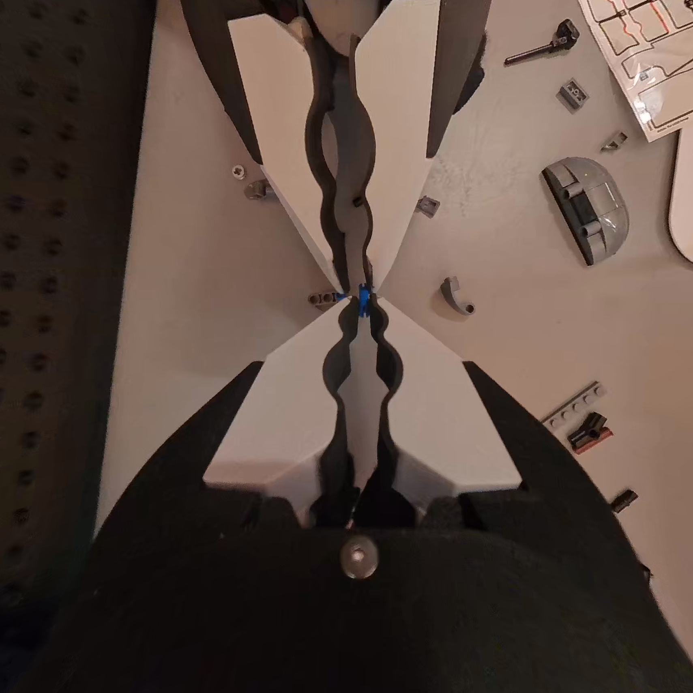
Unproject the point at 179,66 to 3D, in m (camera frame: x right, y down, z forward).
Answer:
(-0.102, -0.174, 0.200)

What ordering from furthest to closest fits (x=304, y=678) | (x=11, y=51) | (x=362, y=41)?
1. (x=11, y=51)
2. (x=362, y=41)
3. (x=304, y=678)

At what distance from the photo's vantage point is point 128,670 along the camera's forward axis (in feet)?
0.140

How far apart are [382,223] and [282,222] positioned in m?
0.095

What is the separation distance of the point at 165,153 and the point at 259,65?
13.3 centimetres

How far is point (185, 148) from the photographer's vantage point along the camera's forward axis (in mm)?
202

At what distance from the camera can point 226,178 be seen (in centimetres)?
20.2

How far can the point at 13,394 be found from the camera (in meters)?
0.196

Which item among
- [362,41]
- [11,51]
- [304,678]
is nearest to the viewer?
[304,678]

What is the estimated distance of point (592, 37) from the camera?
0.180 m

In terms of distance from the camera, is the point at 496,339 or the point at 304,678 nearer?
the point at 304,678

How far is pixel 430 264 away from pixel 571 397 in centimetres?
11.8

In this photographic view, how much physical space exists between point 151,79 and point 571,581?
296 mm

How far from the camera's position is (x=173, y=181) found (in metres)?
0.204

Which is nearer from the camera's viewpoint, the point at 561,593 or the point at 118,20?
the point at 561,593

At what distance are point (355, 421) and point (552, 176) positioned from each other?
7.39 inches

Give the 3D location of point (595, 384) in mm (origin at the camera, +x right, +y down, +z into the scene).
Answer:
(151, 22, 190)

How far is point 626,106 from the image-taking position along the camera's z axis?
7.13 inches

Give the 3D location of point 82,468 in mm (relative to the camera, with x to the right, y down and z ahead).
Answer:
(-155, 71, 206)

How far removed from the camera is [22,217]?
190 millimetres

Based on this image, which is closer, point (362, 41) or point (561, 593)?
point (561, 593)

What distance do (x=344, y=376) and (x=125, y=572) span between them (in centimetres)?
13.5

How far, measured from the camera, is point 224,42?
0.335 ft
